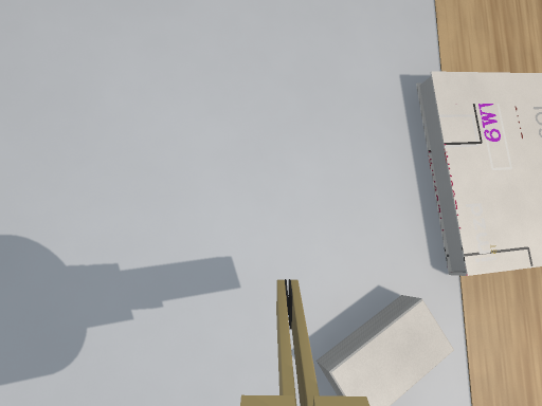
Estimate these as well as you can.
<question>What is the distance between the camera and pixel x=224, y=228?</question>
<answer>20 centimeters</answer>
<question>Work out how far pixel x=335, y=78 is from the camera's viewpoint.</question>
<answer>23 centimeters</answer>
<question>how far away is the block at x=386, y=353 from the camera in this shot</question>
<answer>19 centimeters</answer>
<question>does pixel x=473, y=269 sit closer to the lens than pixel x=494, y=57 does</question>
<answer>yes</answer>
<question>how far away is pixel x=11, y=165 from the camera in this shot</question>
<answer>19 centimeters</answer>
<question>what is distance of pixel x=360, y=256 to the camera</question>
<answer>22 centimeters</answer>
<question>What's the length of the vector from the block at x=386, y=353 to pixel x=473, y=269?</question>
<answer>8 centimeters</answer>
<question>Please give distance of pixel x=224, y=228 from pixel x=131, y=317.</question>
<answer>7 centimeters</answer>
